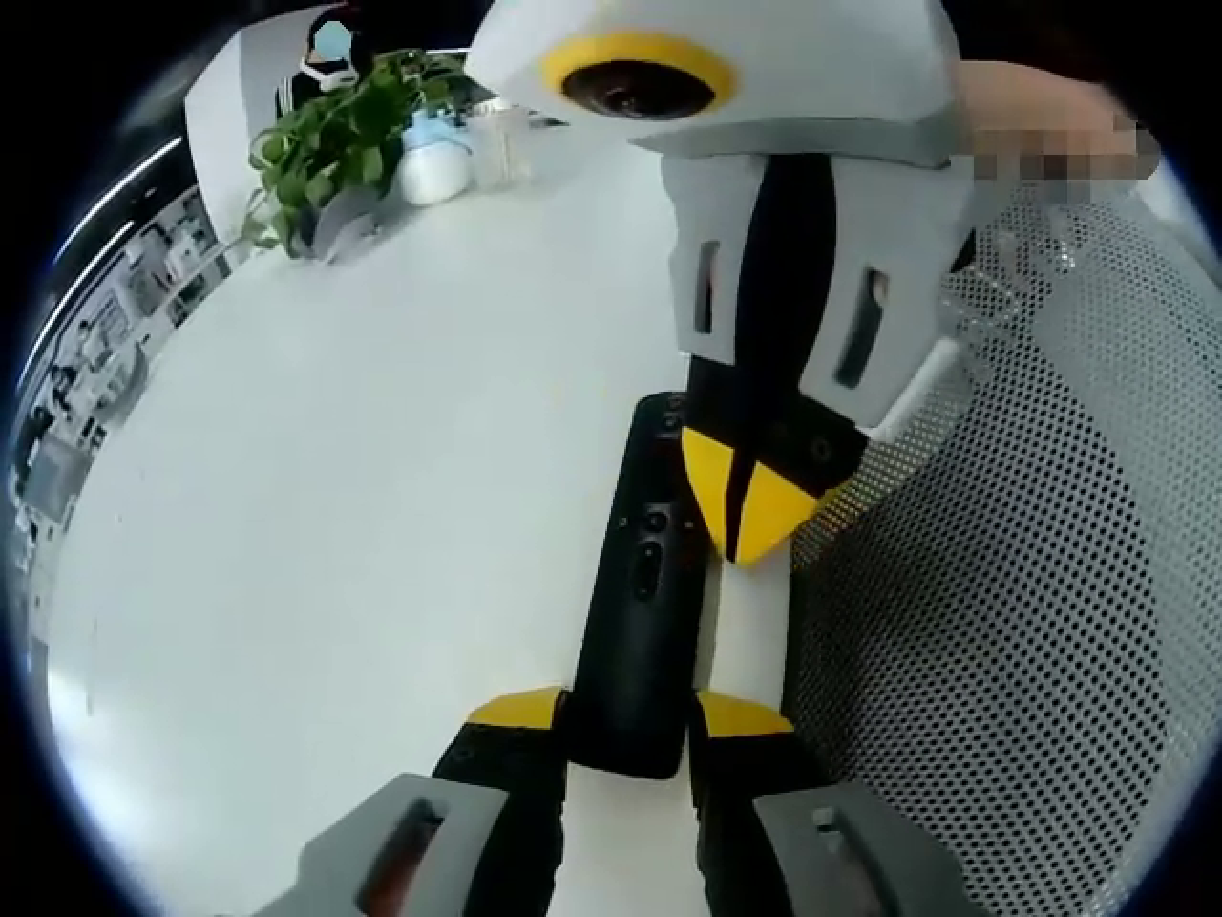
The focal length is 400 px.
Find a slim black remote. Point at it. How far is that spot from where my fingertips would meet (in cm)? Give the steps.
Where the fingertips would meet: pixel (622, 643), depth: about 12.4 cm
Slim black remote: pixel (625, 707), depth: about 11.8 cm
Forward = object depth - fingertip depth = 11.8 - 12.4 = -0.6 cm
Right of the fingertips: about 0.1 cm
Down from the fingertips: about 2.1 cm
Straight-line distance = sqrt(forward^2 + right^2 + down^2) = sqrt((-0.6)^2 + 0.1^2 + 2.1^2) = 2.2 cm
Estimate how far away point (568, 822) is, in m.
0.10
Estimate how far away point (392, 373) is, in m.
0.21
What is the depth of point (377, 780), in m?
0.10
